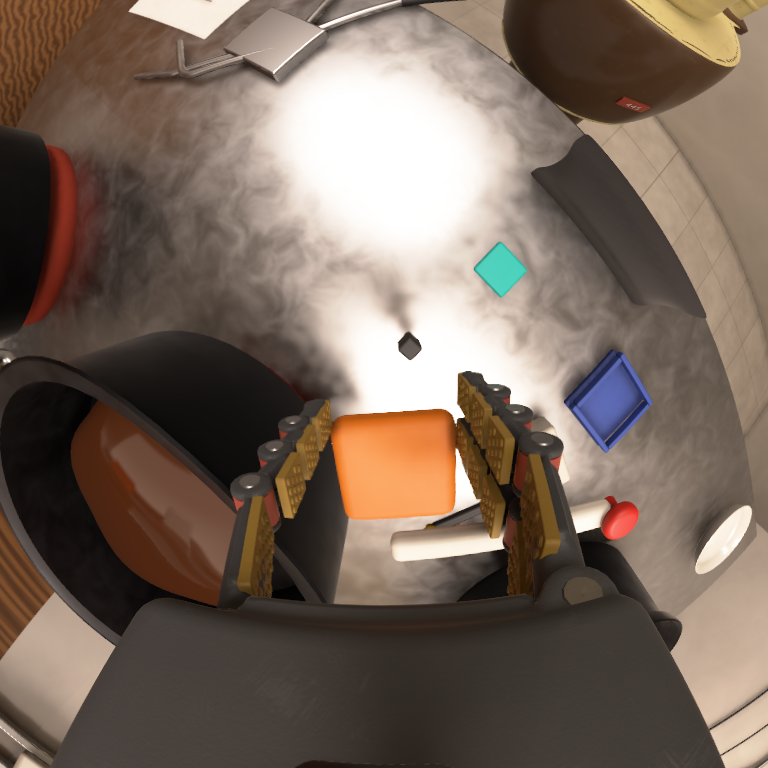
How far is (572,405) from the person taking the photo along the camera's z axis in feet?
1.618

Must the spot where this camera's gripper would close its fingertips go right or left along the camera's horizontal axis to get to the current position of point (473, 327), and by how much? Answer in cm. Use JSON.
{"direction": "right", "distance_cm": 12.9}

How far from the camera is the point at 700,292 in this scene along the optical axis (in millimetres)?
1220

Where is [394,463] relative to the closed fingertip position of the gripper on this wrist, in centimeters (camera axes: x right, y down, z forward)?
(0.1, 2.2, 1.7)

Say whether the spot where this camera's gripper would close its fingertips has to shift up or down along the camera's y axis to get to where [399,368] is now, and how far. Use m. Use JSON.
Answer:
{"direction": "up", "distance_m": 0.045}

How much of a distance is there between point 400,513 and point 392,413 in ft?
0.206

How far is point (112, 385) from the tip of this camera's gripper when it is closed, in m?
0.239

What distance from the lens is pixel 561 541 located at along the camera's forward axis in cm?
6.1

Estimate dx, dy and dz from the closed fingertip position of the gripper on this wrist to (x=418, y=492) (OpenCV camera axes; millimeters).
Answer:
(15, 41, 23)

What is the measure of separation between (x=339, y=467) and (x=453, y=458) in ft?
0.211

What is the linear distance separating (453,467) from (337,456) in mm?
66

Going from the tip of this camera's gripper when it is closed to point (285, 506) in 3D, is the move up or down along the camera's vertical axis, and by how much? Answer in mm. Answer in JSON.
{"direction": "down", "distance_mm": 22}

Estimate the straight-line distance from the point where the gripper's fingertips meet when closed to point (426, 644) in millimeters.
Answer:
130

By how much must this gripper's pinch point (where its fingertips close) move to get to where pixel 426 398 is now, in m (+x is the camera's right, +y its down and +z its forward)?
(0.062, 0.001, 0.363)

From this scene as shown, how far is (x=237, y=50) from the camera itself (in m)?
0.331

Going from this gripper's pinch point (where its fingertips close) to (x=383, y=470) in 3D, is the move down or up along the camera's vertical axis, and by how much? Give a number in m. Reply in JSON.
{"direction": "down", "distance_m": 0.026}

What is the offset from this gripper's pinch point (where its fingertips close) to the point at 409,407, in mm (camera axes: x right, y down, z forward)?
(35, 15, 368)

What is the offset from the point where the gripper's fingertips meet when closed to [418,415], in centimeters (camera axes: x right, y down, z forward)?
(1.4, -0.5, 1.4)

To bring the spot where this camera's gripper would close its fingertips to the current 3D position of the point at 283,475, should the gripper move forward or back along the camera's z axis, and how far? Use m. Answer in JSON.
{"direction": "back", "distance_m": 0.055}

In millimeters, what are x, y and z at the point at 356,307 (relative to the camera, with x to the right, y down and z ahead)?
(-40, -112, 492)
